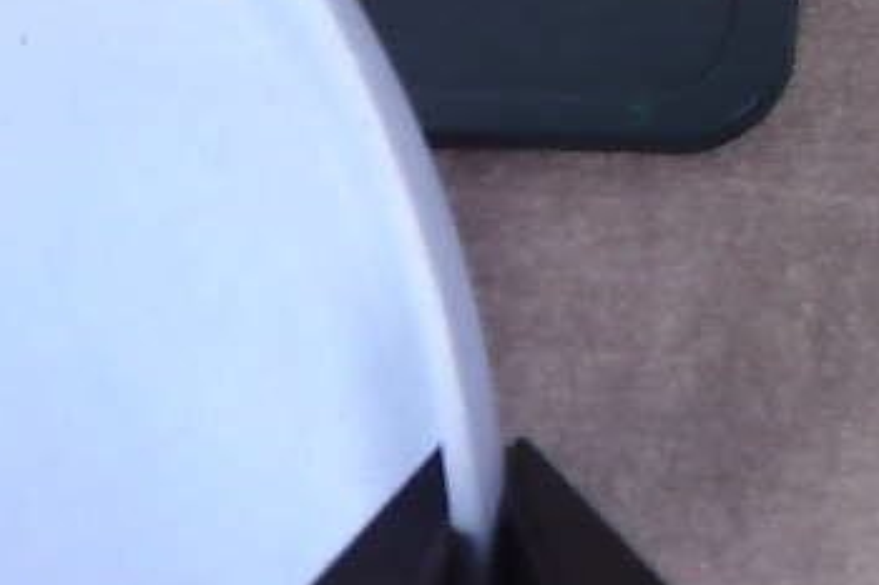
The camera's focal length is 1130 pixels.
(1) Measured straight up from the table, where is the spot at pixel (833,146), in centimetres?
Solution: about 0.0 cm
